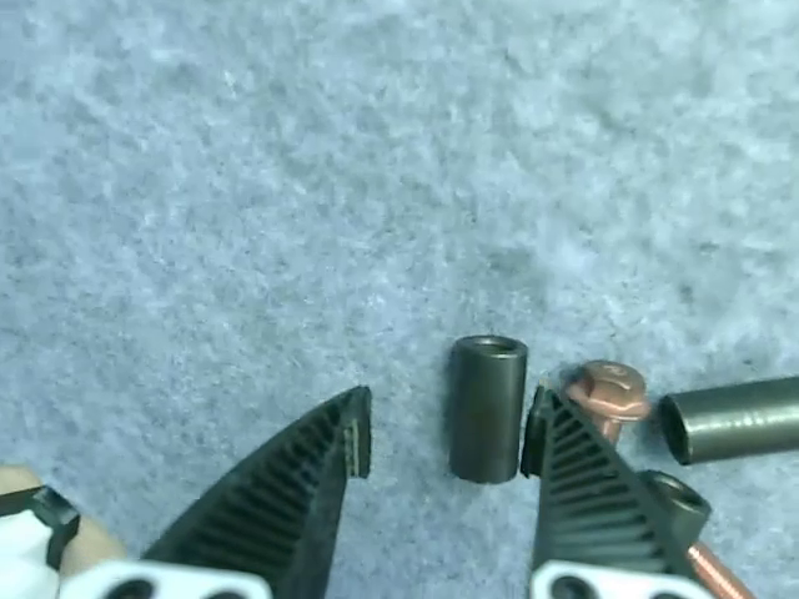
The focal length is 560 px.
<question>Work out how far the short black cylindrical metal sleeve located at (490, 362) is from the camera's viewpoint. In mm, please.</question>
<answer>About 133 mm from the camera.</answer>
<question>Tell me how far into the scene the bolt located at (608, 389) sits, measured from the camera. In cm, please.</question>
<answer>The depth is 13.3 cm.</answer>
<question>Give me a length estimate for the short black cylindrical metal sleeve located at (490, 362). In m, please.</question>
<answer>Around 0.036 m long.</answer>
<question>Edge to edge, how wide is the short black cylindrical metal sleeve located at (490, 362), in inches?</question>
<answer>roughly 0.7 in</answer>
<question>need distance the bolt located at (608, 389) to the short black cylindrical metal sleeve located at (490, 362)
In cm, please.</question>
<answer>I get 2.9 cm.</answer>
